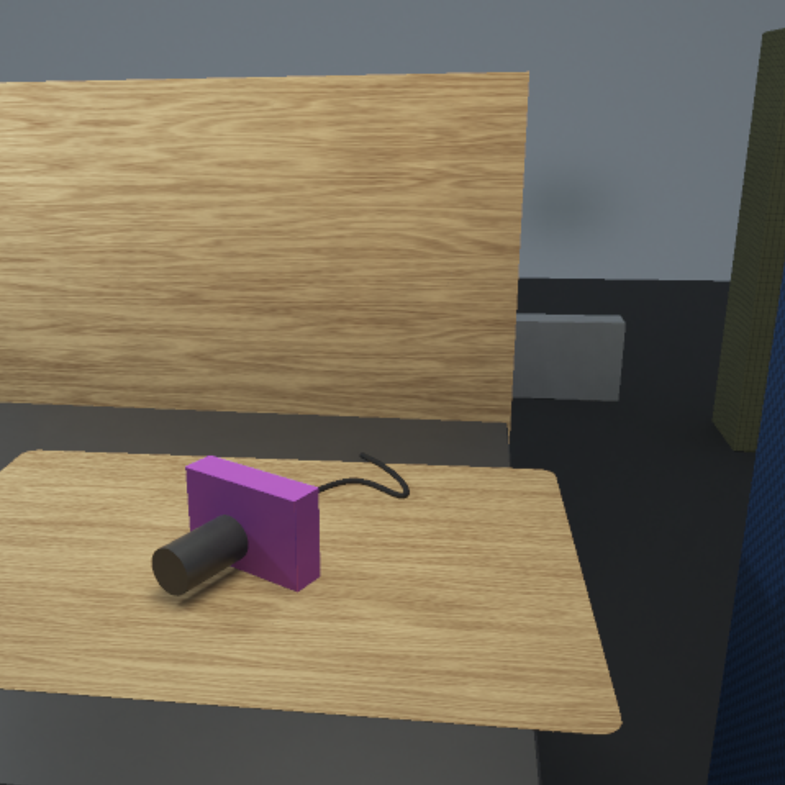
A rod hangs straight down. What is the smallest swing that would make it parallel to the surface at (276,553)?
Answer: 0°.
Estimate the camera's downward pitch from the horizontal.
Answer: 18°.
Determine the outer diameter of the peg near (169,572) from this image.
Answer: 4cm.
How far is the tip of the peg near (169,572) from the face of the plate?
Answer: 7cm.
